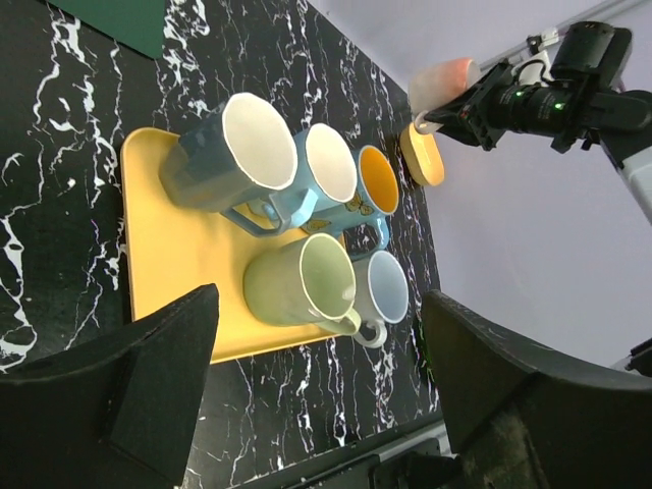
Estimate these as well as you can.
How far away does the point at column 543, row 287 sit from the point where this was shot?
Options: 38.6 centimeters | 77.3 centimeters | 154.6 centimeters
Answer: 77.3 centimeters
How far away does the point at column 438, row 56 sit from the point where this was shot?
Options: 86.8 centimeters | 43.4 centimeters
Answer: 86.8 centimeters
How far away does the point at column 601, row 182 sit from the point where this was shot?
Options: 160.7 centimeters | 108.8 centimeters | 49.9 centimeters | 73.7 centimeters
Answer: 73.7 centimeters
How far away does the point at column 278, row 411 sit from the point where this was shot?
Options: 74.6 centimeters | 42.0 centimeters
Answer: 42.0 centimeters
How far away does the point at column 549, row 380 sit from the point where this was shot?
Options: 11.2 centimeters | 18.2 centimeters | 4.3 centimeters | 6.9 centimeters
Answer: 6.9 centimeters
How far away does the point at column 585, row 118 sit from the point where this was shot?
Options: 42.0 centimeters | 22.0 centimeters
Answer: 42.0 centimeters
